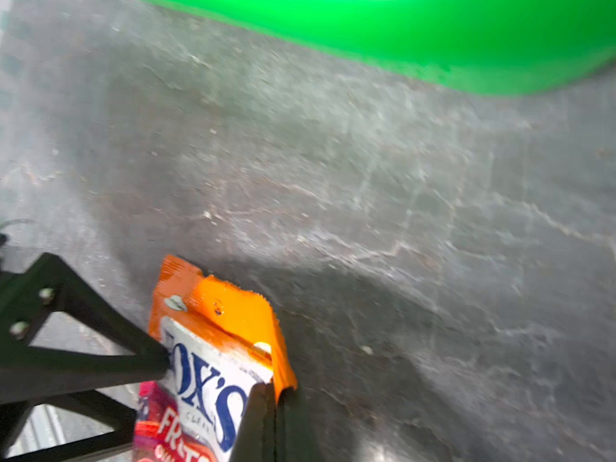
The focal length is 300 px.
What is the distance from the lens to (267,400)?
89 millimetres

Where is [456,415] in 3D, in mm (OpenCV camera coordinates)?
(49, 59, 108)

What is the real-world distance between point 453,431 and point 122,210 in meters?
0.23

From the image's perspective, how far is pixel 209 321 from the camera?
0.440 ft

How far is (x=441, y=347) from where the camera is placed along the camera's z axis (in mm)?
112

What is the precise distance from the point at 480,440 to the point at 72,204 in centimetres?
32.4

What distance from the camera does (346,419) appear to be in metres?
0.12

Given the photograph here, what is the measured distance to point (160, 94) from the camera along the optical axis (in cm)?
21.2

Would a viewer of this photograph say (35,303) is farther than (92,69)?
No

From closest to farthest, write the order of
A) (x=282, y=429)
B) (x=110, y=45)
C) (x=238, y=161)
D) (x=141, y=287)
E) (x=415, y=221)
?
(x=282, y=429) → (x=415, y=221) → (x=238, y=161) → (x=141, y=287) → (x=110, y=45)

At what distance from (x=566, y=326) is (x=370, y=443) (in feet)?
0.24

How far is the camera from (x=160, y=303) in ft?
0.54

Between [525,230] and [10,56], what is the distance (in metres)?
0.64

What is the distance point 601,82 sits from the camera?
103 millimetres

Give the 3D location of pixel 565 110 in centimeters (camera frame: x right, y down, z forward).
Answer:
(8.1, -3.6, 10.6)

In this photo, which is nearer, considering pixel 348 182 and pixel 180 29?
pixel 348 182

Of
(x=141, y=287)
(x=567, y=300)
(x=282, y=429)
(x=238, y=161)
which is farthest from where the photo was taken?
(x=141, y=287)

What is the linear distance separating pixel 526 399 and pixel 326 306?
7.0 centimetres

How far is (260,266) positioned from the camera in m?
0.15

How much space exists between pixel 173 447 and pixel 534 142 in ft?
0.57

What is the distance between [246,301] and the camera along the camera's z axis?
125 mm

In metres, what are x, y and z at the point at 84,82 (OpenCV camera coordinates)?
(-0.219, -0.135, 0.273)

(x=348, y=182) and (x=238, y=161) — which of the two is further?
(x=238, y=161)
